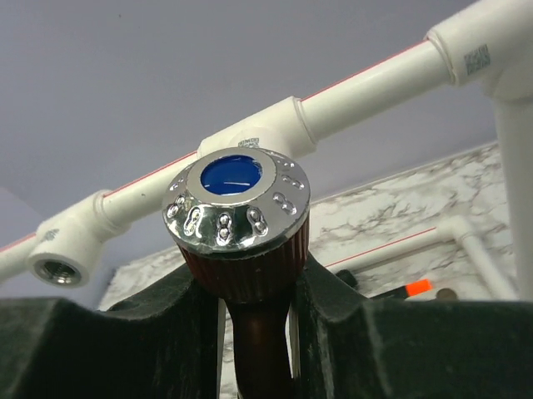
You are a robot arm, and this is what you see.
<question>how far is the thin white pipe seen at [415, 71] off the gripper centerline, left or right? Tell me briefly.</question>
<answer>About 0.074 m to the right.</answer>
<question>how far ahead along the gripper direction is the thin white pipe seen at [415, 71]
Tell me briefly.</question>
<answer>0.061 m or so.</answer>
